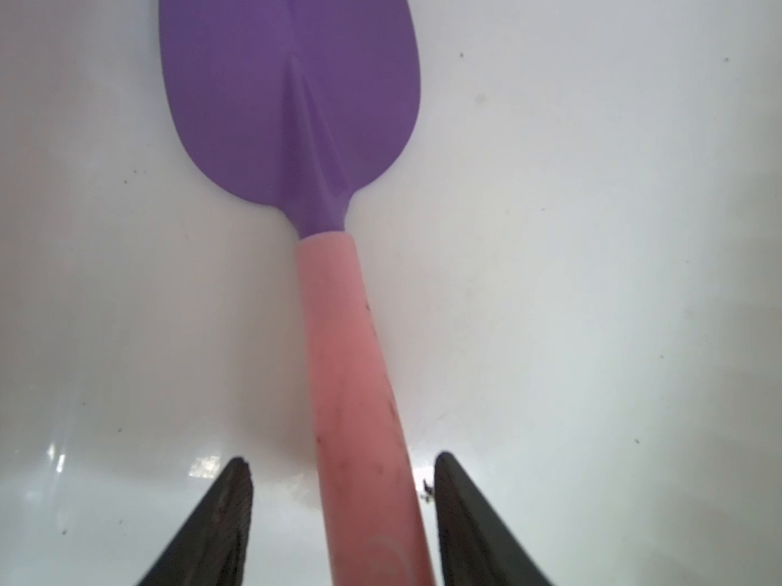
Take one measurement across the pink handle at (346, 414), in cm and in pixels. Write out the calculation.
Physical span ~ 1.8 cm
Endpoints: (314, 420), (395, 406)
Span in the image = sqrt((395 - 314)**2 + (420 - 406)**2) = 82 px
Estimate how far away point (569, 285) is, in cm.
12.6
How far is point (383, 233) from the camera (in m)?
0.117
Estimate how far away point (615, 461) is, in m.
0.131
